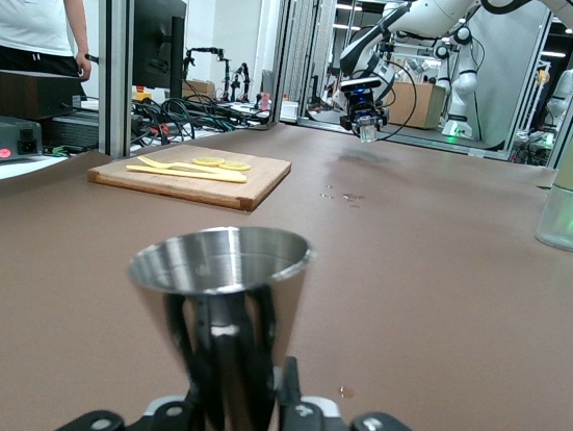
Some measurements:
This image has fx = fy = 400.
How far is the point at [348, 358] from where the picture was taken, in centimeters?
Roughly 26.1cm from the viewpoint.
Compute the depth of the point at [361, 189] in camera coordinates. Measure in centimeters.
It's 75.2cm away.
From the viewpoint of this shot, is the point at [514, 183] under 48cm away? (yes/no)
no
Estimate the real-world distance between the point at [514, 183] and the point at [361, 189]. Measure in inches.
About 24.4in.
